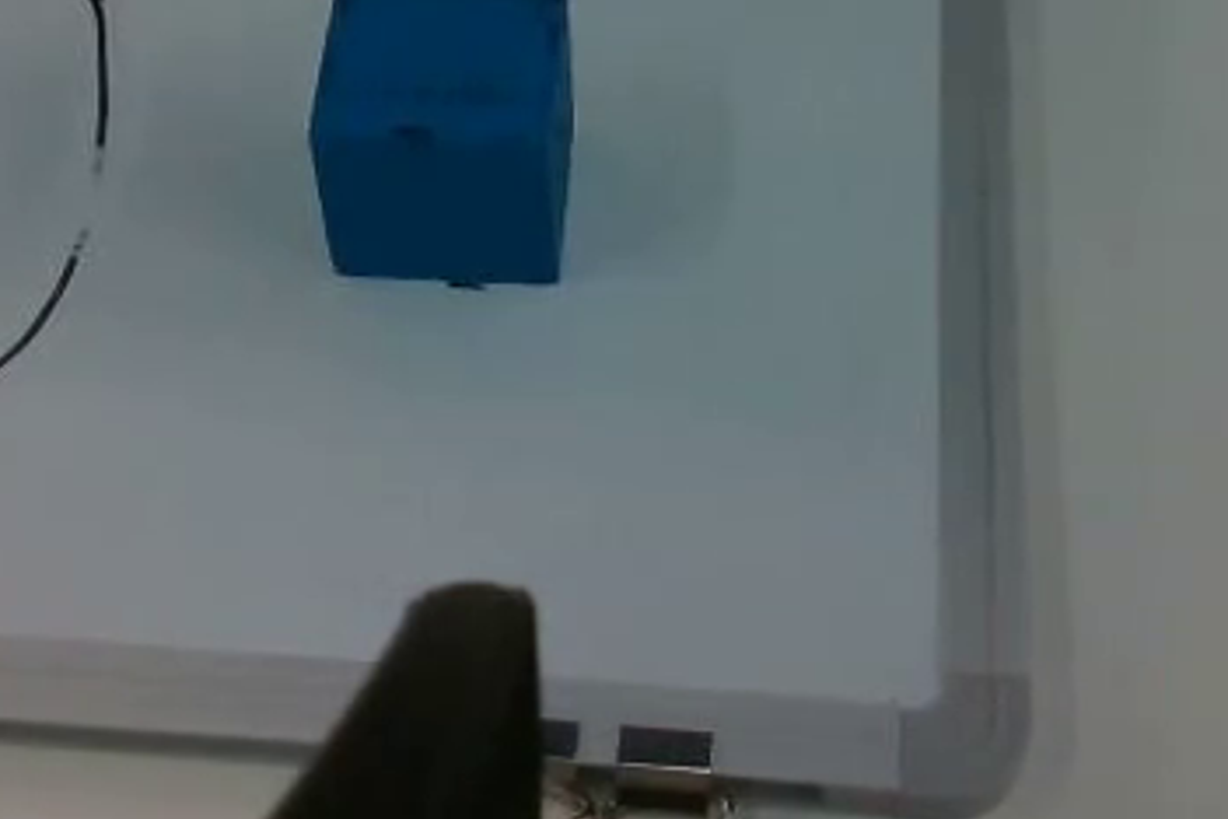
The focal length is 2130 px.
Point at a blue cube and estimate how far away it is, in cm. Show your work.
Position in the image: (442, 92)
Edges: (313, 120), (572, 130)
Size in pixels = √((572 − 313)² + (130 − 120)²) = 259 px
Physical size ≈ 5.3 cm
Depth = focal length × physical size ÷ size in pixels = 2130 × 5.3 ÷ 259 = 43.6 cm
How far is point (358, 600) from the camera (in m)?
0.42
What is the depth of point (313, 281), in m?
0.47
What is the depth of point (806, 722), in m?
0.40
